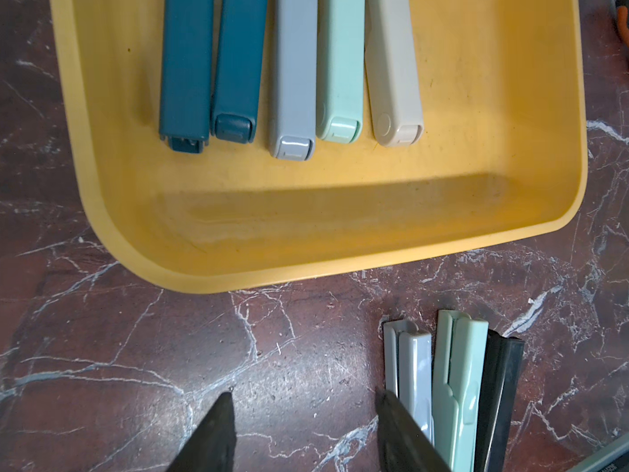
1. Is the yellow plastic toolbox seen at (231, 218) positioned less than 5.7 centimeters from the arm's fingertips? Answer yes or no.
No
